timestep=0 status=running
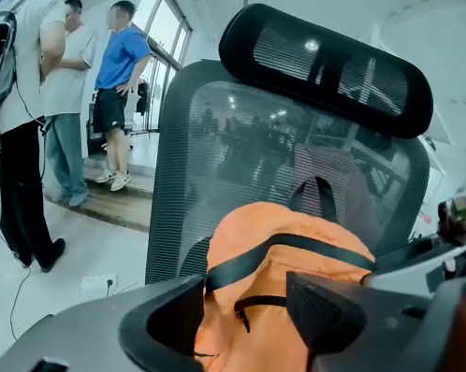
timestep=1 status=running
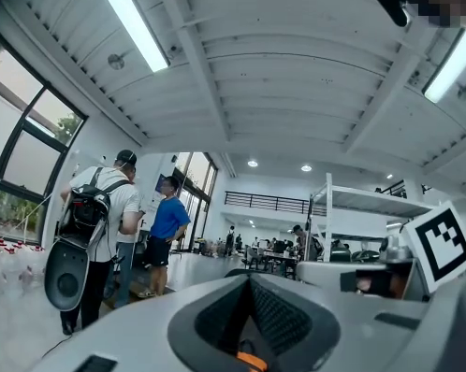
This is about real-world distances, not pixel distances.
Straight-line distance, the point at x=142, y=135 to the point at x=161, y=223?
about 2.314 metres

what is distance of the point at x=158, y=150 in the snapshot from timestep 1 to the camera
about 2.992 metres

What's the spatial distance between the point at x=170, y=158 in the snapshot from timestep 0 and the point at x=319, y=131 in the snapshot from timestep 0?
about 0.233 metres

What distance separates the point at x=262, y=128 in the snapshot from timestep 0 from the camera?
about 0.202 metres

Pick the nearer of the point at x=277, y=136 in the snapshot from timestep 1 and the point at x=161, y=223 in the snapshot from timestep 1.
the point at x=161, y=223 in the snapshot from timestep 1

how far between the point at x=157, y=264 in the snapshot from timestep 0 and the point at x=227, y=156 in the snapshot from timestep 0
about 0.198 metres

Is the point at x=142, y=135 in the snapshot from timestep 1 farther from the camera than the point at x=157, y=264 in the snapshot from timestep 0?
yep

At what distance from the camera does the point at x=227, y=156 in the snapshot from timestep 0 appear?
about 0.203 metres

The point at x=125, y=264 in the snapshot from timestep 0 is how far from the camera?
about 0.774 metres

